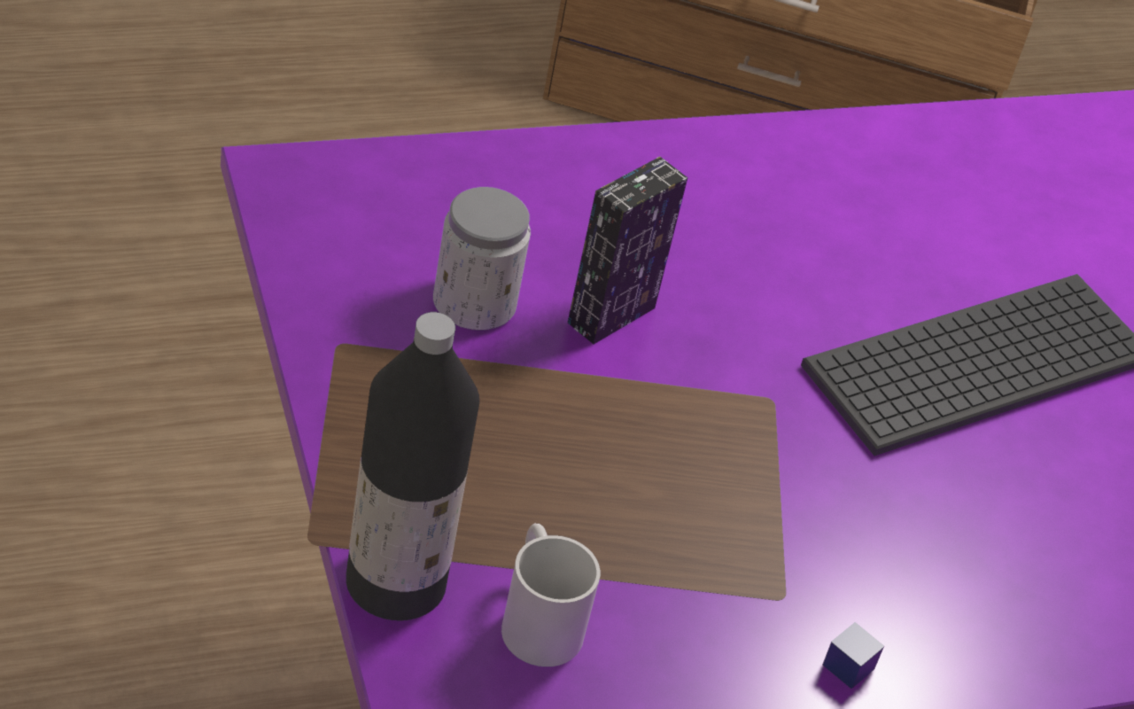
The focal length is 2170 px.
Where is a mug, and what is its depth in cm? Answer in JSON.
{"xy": [543, 618], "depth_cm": 179.7}
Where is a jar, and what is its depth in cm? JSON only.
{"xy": [482, 258], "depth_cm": 204.4}
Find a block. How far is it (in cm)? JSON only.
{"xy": [853, 655], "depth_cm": 185.9}
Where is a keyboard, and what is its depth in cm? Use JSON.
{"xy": [973, 363], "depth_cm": 217.2}
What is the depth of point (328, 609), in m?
3.019
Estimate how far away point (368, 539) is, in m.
1.795
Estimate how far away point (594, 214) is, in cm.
203.9
